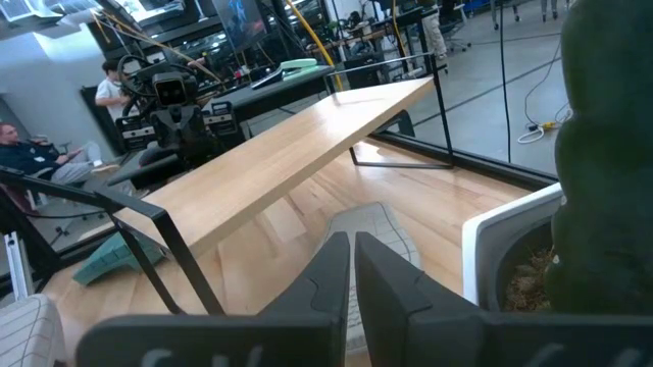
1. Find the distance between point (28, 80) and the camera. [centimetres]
452.4
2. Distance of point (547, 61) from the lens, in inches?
141.3
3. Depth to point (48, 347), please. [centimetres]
36.4
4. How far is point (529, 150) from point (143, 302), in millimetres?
2344
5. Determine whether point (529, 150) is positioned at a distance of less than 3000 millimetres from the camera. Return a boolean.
True
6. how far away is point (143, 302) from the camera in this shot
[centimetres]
46.5
